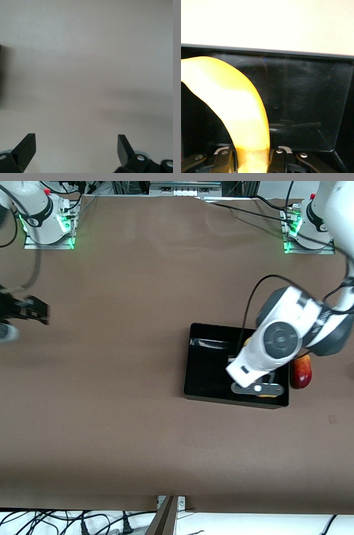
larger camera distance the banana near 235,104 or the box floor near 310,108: the box floor
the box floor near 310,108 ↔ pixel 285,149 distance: 4.4 inches
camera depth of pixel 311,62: 11.0 inches
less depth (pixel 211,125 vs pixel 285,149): pixel 285,149
